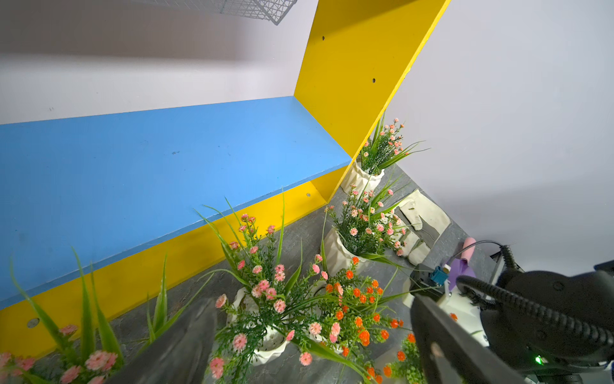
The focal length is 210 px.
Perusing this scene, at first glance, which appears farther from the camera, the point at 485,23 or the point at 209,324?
the point at 485,23

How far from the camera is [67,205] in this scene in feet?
0.702

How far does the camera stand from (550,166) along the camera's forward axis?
514 millimetres

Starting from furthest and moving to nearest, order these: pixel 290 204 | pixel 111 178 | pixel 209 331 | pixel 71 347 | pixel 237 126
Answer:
pixel 290 204
pixel 237 126
pixel 111 178
pixel 71 347
pixel 209 331

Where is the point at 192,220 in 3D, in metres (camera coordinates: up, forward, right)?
(-0.033, 0.245, -0.133)

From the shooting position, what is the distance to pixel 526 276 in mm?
180

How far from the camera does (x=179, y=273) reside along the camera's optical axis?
0.332m

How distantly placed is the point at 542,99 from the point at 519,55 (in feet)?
0.356

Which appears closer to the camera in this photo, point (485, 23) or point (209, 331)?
point (209, 331)

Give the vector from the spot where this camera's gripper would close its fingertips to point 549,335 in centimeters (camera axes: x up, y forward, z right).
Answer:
(-4.5, 5.4, 16.7)

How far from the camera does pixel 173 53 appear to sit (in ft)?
1.472

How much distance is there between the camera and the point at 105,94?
0.428 meters

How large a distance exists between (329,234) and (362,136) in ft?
0.581

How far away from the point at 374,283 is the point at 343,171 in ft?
0.759

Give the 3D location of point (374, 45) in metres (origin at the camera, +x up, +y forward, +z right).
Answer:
(0.199, 0.319, 0.096)

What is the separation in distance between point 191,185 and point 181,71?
350mm

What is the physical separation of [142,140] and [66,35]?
245 millimetres

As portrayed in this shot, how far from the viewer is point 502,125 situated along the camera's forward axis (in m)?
0.553

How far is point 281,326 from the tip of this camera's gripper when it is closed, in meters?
0.143

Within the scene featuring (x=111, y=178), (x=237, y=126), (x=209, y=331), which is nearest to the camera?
(x=209, y=331)

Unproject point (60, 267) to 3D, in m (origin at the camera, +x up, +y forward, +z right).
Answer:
(-0.063, 0.185, -0.215)

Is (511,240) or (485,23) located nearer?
(485,23)

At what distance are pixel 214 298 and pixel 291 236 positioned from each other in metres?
0.168

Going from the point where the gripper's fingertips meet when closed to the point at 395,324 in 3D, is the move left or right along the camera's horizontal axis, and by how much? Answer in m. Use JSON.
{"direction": "right", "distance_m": 0.093}

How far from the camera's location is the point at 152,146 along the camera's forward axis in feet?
0.938

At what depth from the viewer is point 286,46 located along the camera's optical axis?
60.0 centimetres

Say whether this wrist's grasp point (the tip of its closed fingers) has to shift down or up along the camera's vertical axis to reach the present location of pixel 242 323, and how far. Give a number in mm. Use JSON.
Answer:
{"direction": "down", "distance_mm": 68}
